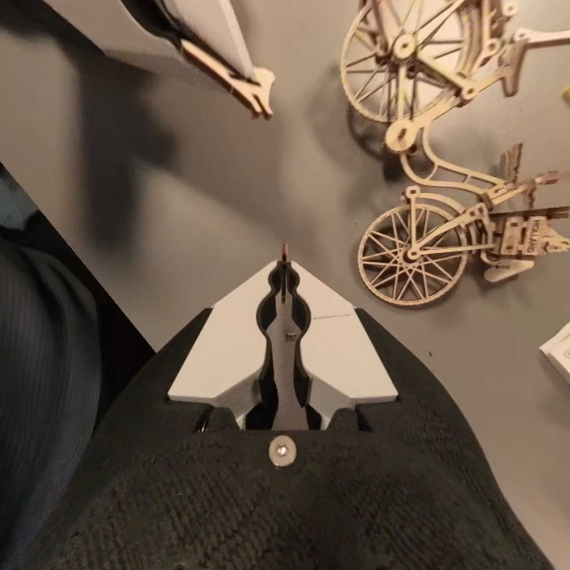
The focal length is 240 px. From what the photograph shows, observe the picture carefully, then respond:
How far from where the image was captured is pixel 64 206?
167mm

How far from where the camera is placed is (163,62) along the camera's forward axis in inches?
3.69

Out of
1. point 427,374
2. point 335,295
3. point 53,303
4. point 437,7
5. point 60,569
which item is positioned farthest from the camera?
point 53,303

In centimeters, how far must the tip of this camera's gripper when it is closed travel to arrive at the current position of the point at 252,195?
5.6

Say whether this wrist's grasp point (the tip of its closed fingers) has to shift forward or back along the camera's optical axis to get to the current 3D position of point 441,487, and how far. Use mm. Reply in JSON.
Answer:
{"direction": "back", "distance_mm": 108}

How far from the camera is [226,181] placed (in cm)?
16.7

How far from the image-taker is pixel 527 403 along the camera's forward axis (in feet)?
0.566

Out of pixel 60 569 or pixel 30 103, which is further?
pixel 30 103

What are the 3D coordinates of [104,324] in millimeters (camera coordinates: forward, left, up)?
(244, 183, -41)

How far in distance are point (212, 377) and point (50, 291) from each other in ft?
0.771

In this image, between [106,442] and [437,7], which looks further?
[437,7]

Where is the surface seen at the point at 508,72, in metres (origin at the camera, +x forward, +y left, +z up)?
(0.127, -0.119, 0.113)

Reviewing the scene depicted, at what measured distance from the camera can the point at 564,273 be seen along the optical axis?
0.169 metres

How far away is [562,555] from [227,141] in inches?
15.23

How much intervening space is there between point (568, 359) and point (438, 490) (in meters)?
0.205

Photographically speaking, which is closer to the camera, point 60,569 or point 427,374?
point 60,569

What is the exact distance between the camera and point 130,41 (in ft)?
0.300

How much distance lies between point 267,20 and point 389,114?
0.367ft

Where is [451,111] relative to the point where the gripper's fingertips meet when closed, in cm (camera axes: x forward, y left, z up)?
(1.2, -11.5, 10.6)

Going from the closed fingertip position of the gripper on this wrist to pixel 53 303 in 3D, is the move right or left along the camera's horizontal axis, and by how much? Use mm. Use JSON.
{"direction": "left", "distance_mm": 201}

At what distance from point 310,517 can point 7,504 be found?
25.1 cm

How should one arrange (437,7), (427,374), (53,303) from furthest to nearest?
1. (53,303)
2. (437,7)
3. (427,374)

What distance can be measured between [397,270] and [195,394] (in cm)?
14.4

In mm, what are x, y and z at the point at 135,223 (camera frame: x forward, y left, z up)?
(168, 105, 43)

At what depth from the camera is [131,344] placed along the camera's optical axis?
25.7 cm

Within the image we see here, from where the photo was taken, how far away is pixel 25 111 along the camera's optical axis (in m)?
0.165

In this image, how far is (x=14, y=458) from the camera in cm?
16.3
